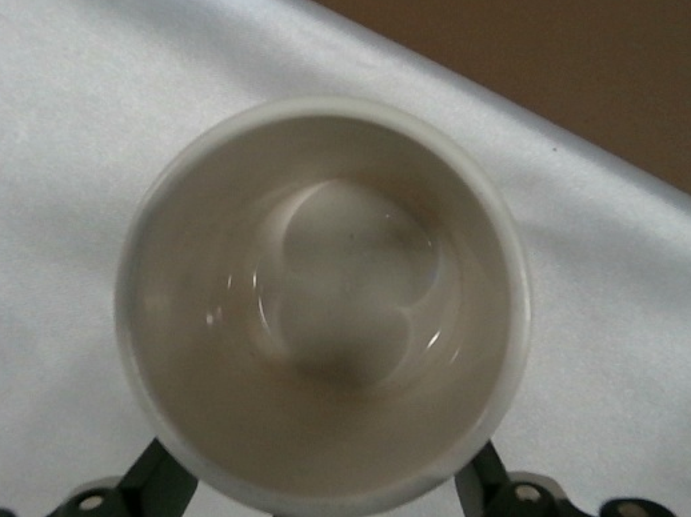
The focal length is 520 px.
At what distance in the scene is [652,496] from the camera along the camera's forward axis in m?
0.182

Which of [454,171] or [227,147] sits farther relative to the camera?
[454,171]

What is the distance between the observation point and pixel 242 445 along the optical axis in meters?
0.132

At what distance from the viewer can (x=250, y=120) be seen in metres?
0.145

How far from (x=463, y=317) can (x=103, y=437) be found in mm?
145

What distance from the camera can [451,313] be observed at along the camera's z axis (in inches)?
7.42

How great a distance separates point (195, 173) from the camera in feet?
0.448

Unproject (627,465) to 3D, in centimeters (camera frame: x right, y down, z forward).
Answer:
(10.1, 7.4, 18.3)

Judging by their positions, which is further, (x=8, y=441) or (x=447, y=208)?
(x=8, y=441)

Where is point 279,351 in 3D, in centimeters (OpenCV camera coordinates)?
(-2.4, 3.4, 19.4)

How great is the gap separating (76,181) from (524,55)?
184 millimetres

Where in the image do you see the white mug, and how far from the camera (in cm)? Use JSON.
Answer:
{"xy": [322, 303], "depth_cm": 19.5}

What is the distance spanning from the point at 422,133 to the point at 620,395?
4.66 inches

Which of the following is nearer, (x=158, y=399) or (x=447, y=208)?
(x=158, y=399)

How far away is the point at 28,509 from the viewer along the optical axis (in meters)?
0.203

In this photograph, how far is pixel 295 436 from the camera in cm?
14.7

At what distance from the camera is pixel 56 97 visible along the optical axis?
20.9 cm

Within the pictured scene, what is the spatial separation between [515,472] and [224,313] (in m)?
0.104
